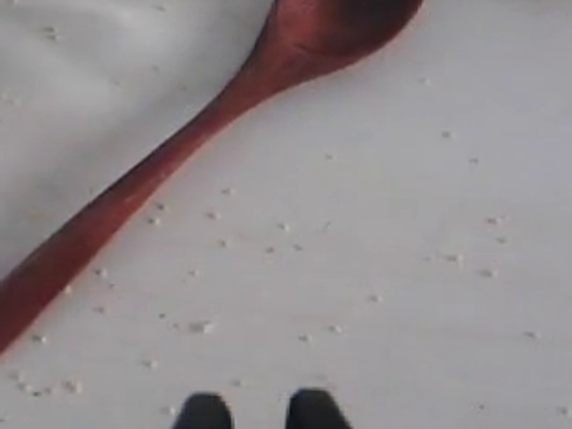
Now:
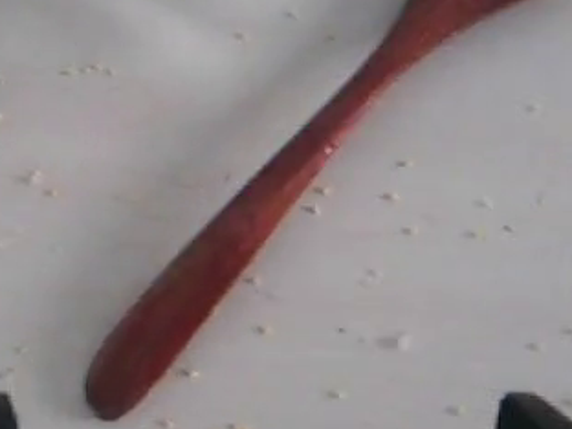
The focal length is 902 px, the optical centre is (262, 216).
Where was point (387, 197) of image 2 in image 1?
[211, 215]
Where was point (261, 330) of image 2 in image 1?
[101, 310]
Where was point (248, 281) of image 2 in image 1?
[96, 271]
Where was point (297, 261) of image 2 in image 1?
[135, 259]
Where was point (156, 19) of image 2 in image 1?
[52, 63]
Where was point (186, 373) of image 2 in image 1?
[37, 337]
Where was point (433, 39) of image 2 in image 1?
[259, 97]
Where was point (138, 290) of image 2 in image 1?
[9, 272]
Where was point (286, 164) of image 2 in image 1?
[134, 183]
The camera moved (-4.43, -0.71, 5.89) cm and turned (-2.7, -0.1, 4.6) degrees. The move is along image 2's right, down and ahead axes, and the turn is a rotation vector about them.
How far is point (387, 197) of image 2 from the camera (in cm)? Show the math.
Match in image 1: (211, 215)
Lens distortion: small
With the camera's turn undone = (211, 215) rotated by (2.7, 0.1, -4.6) degrees = (211, 177)
Disparity in x = 211 - 387 = -176 px
Pixels from centre = 211 - 262 = -51 px
Depth = (focal length × move right - pixels from centre × move ahead) / disparity = (902 × (-4.43) - (-51) × 5.89) / (-176) = (-3995.86 - (-300.39)) / (-176) = -3695.47 / (-176) = 21.0 cm
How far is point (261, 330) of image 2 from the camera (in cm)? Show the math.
Match in image 1: (101, 310)
Lens distortion: small
With the camera's turn undone = (101, 310) rotated by (2.7, 0.1, -4.6) degrees = (110, 280)
Disparity in x = 110 - 261 = -151 px
Pixels from centre = 110 - 262 = -152 px
Depth = (focal length × move right - pixels from centre × move ahead) / disparity = (902 × (-4.43) - (-152) × 5.89) / (-151) = (-3995.86 - (-895.28)) / (-151) = -3100.58 / (-151) = 20.5 cm
